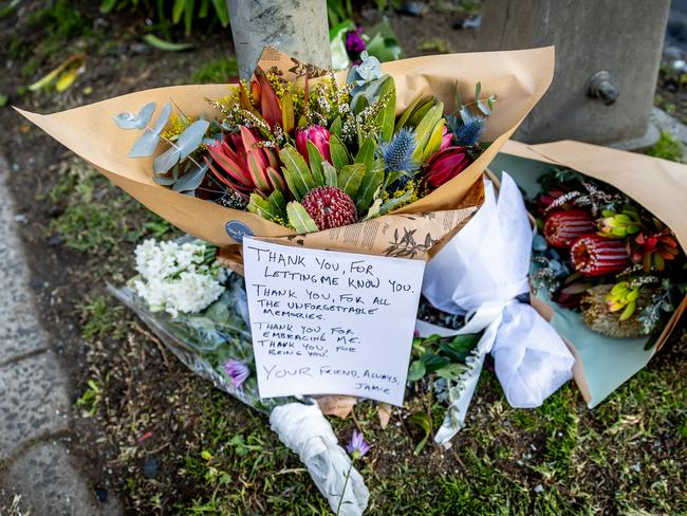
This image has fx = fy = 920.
I'm wondering how far the brown kraft paper wrapping at (407, 76) is from the red protea flower at (245, 164). In cm, please. Write numbers in words. twenty centimetres
The flower bouquet at (314, 145) and pixel (281, 190): distance, in cm? Write numbers in words. six centimetres
how far away is the red protea flower at (245, 164) from the camera in this shot
In cm, please. Write numbers in words. ninety-two centimetres
